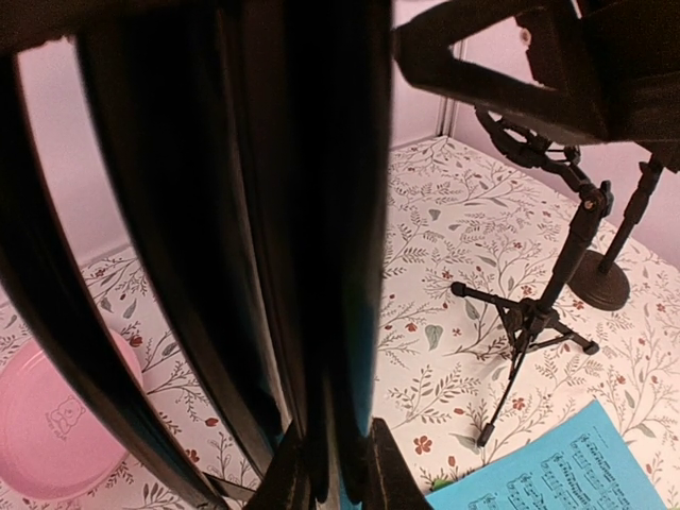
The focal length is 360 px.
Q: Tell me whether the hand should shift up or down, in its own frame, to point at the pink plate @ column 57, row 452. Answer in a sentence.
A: In the end effector's frame, pointing straight at the pink plate @ column 57, row 452 requires the gripper to move down.
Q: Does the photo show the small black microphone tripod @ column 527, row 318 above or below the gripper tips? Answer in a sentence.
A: The small black microphone tripod @ column 527, row 318 appears above the gripper tips in the photo.
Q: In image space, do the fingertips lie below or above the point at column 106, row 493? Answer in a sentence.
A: The fingertips appear above the point at column 106, row 493 in the camera image.
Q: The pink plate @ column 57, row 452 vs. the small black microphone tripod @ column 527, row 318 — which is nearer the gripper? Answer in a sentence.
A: When the pink plate @ column 57, row 452 and the small black microphone tripod @ column 527, row 318 are compared by distance to the fingertips, the closer is the small black microphone tripod.
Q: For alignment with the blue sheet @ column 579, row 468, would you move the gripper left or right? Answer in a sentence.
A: To center on the blue sheet @ column 579, row 468, the arm must translate right.
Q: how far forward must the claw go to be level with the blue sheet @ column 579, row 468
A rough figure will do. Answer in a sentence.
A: Only counting the approach direction, the blue sheet @ column 579, row 468 is forward of the fingertip plane by 3 inches.
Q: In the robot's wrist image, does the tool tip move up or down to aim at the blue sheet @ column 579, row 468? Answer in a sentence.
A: In the gripper's camera frame, the direction toward the blue sheet @ column 579, row 468 is down.
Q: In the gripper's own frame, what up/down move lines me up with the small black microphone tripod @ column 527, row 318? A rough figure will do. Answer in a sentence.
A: The TCP, moving up or down in gripper coordinates to center on the small black microphone tripod @ column 527, row 318, needs to go 4 inches down.
